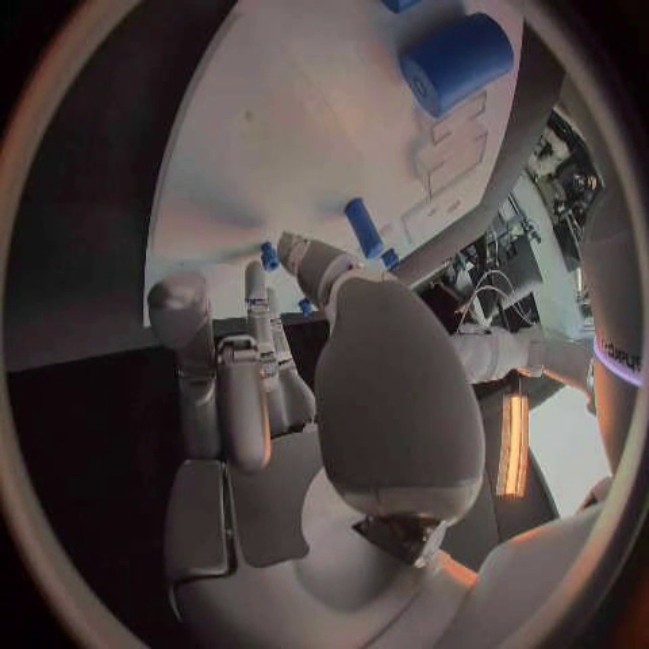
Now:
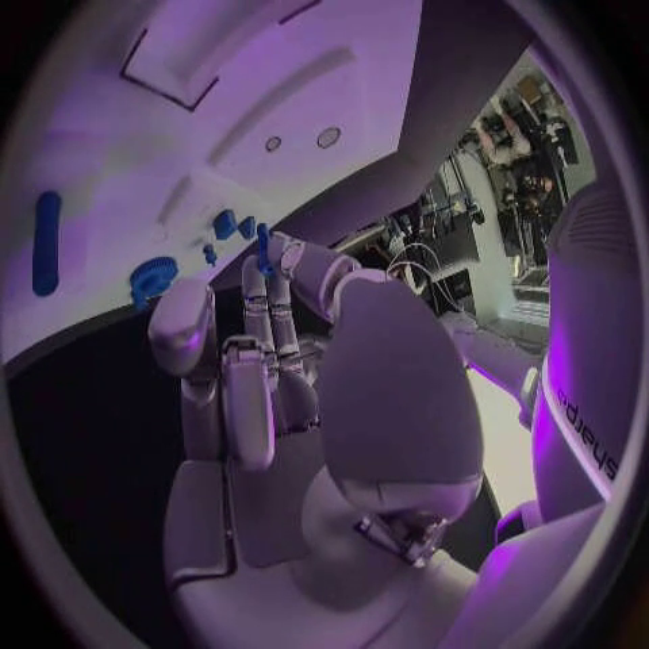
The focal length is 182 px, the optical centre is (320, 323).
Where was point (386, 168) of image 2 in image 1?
[469, 216]
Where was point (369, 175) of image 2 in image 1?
[460, 223]
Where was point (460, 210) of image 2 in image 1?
[518, 233]
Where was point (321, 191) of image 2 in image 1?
[432, 237]
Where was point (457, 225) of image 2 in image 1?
[518, 249]
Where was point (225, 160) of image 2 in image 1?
[410, 218]
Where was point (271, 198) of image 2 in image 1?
[411, 242]
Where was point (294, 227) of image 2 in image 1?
[405, 265]
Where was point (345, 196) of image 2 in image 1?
[442, 240]
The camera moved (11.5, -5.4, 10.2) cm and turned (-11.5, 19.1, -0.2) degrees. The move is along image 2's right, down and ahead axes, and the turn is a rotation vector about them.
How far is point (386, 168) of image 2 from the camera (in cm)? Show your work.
Same point in image 1: (469, 216)
Lens distortion: too large to triangulate
Depth by eye ≈ 23.6 cm
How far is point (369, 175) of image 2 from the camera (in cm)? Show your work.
Same point in image 1: (460, 223)
Lens distortion: too large to triangulate
Depth by eye ≈ 24.1 cm
